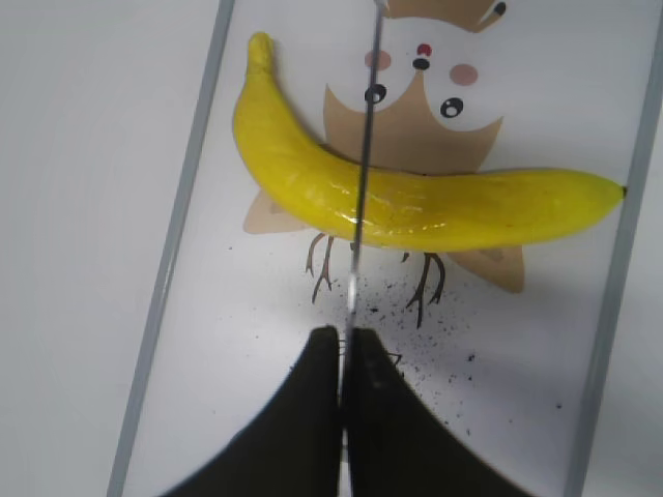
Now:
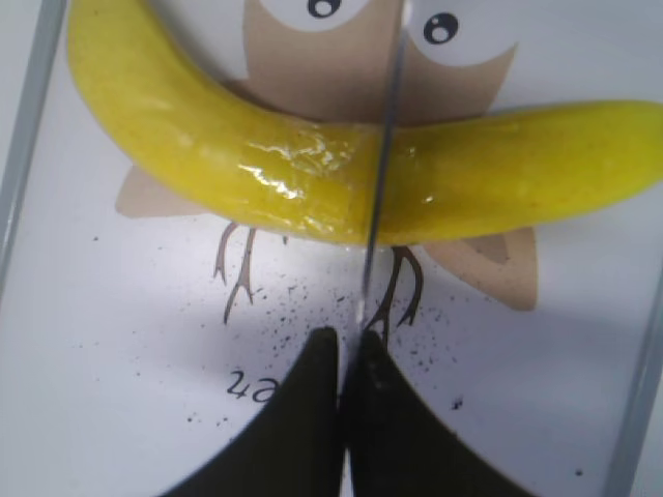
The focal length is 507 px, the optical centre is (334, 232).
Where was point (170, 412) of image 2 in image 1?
[277, 362]
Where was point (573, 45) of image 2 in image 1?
[541, 114]
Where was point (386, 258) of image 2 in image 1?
[419, 260]
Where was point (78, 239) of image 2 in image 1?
[219, 248]
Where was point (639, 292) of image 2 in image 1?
[597, 279]
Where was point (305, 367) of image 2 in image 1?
on the gripper
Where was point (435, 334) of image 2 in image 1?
[454, 310]
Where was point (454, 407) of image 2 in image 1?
[468, 359]
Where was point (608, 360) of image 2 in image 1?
[577, 327]
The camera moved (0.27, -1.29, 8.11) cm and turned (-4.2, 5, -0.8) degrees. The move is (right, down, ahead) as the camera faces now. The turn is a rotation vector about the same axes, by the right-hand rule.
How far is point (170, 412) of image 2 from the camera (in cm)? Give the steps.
In image 1: (277, 362)
Lens distortion: small
Corrected for the turn = (277, 362) rotated by (4.2, -5, 0.8) degrees = (231, 323)
Shift in y = 323 - 412 = -89 px
Pixels from centre = 323 - 232 = 91 px
Depth = (focal length × move down - pixels from centre × move ahead) / shift = (507 × (-1.29) - 91 × 8.11) / (-89) = (-654.03 - 738.01) / (-89) = -1392.04 / (-89) = 15.6 cm
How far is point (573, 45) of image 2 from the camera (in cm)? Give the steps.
In image 1: (541, 114)
Lens distortion: small
Corrected for the turn = (541, 114) rotated by (4.2, -5, 0.8) degrees = (496, 81)
Shift in x = 496 - 573 = -77 px
Pixels from centre = 496 - 334 = 162 px
Depth = (focal length × move right - pixels from centre × move ahead) / shift = (507 × 0.27 - 162 × 8.11) / (-77) = (136.89 - 1313.82) / (-77) = -1176.93 / (-77) = 15.3 cm
